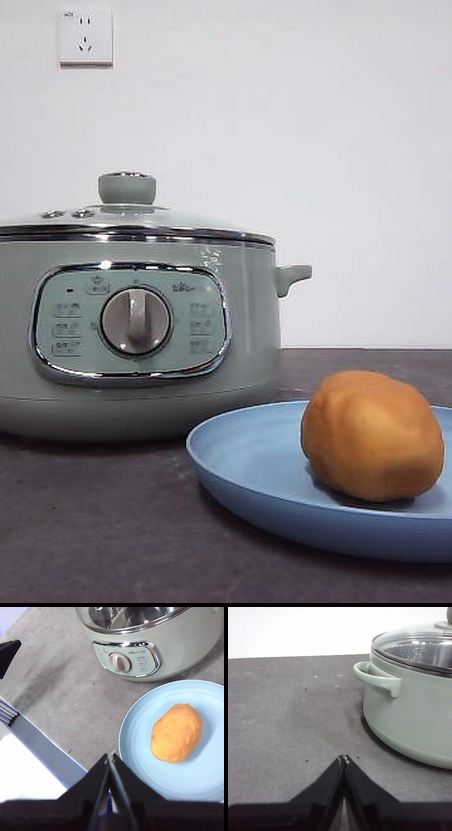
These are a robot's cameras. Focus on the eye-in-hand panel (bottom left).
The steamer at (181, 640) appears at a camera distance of 30.8 cm.
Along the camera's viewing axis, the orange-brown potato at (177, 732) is 28.3 cm out.
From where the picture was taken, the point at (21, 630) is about 70.1 cm away.
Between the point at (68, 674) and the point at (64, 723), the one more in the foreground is the point at (64, 723).
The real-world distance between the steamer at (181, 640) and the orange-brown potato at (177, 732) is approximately 13.7 cm.
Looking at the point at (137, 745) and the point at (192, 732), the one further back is the point at (137, 745).
